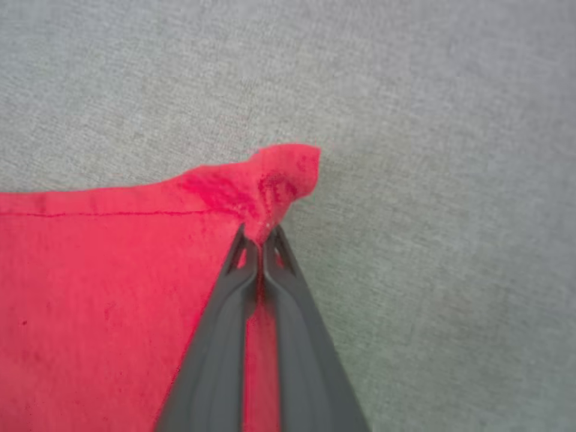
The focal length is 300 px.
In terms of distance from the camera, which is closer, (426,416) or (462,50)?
(426,416)

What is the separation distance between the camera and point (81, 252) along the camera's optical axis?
0.131 metres

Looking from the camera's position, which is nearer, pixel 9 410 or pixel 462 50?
pixel 9 410

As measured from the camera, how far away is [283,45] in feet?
0.498

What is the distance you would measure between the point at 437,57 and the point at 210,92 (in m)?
0.118

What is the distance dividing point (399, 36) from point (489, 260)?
0.120 meters

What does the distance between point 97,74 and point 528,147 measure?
0.732ft

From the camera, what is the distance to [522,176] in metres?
0.150

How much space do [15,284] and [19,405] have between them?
5.7 cm

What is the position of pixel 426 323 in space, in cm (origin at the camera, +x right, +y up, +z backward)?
(6.2, -4.9, -13.9)

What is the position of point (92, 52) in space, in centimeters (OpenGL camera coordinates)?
(-10.6, 8.9, -14.6)

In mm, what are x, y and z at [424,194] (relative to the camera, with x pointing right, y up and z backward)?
(64, 10, -145)

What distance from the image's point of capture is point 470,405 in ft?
0.451

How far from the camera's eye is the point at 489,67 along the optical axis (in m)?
0.158

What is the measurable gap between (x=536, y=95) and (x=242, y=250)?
17.2 cm

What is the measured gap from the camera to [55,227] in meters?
0.132

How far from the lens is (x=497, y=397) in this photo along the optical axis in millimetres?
138

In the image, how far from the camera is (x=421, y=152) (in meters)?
0.148

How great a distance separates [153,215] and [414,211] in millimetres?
124

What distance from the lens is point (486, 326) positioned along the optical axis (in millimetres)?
141
